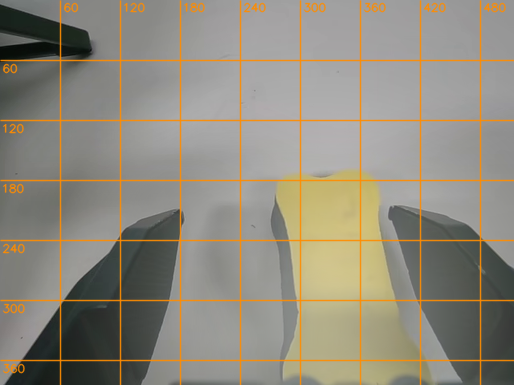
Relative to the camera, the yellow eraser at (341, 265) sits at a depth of 8.9 cm.
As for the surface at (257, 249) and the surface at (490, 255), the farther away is the surface at (257, 249).
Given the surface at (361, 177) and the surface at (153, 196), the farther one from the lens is the surface at (153, 196).
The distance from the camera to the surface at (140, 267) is 6.9 cm.
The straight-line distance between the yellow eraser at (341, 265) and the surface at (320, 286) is 0.9 cm.
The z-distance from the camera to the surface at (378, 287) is 8.6 cm.
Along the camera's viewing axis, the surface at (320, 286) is 8.6 cm out.
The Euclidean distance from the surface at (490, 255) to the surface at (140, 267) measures 7.5 cm.
